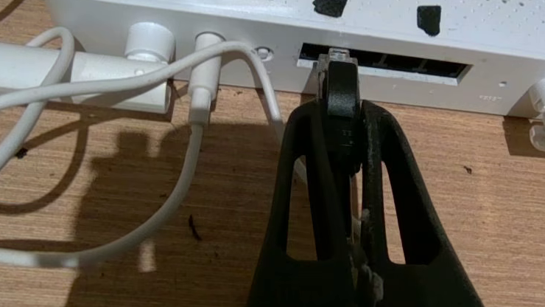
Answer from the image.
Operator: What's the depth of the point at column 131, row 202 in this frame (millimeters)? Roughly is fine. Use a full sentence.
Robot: Measured from the camera, the point at column 131, row 202 is 149 mm away.
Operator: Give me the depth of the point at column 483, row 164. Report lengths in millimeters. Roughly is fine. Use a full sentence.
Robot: Seen from the camera, the point at column 483, row 164 lies at a depth of 168 mm.
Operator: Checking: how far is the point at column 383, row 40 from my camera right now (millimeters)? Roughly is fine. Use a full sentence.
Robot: The image puts the point at column 383, row 40 at a depth of 148 mm.
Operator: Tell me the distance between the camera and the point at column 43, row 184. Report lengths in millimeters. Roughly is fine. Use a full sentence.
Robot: In this image, the depth of the point at column 43, row 184 is roughly 149 mm.
